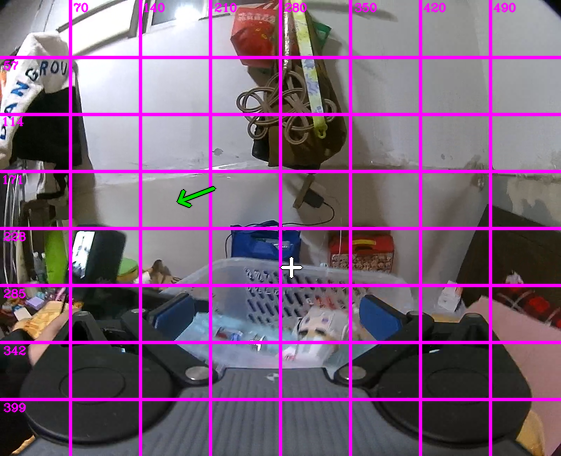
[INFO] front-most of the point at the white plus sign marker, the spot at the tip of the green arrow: The point at the white plus sign marker
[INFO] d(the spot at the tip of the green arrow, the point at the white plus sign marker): 78 centimetres
